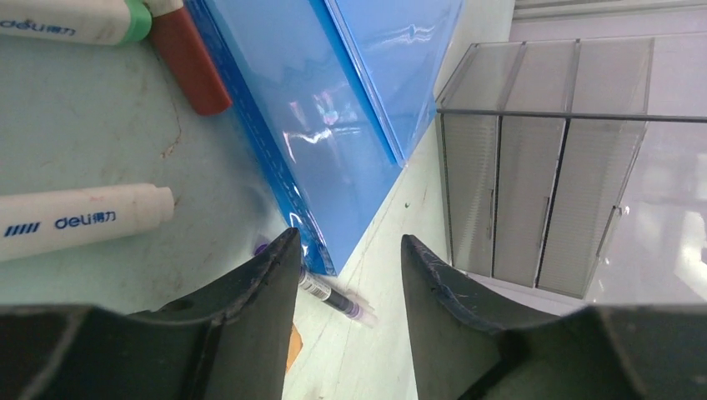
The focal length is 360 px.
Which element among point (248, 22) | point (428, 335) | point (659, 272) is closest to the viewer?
point (428, 335)

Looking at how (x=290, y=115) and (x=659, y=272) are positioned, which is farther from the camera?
(x=659, y=272)

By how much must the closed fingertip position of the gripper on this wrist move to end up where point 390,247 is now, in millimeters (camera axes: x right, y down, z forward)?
(30, 19, 140)

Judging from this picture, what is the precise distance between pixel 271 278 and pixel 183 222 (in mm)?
42

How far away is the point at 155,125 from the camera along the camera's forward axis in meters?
0.105

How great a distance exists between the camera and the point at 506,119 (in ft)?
0.983

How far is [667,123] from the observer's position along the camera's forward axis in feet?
0.813

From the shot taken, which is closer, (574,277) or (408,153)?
(408,153)

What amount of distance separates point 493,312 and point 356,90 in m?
0.127

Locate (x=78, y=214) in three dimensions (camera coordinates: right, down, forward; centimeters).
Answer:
(-6.3, 0.3, 8.1)

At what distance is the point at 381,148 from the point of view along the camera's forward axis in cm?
19.8

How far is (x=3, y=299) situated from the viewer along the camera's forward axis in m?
0.080

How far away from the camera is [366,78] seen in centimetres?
17.1

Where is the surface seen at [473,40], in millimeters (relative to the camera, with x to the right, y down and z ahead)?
(143, -194, 428)

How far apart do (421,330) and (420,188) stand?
0.242 meters

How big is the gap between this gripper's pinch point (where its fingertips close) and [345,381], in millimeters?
152

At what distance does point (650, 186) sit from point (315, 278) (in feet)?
0.923

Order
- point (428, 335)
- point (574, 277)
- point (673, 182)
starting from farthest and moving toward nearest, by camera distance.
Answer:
point (574, 277) → point (673, 182) → point (428, 335)

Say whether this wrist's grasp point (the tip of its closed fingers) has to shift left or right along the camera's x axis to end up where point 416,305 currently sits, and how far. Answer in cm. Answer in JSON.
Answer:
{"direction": "right", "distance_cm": 2.0}

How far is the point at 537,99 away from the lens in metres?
0.301

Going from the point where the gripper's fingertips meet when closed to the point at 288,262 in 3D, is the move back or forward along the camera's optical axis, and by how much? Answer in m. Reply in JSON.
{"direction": "back", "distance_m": 0.039}

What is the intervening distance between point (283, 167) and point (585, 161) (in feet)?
0.878

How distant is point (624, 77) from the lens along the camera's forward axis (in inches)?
11.74

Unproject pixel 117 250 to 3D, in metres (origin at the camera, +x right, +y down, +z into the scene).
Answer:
(-0.067, 0.014, 0.101)

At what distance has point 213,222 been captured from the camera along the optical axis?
129 millimetres

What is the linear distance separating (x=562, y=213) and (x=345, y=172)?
26.3 centimetres
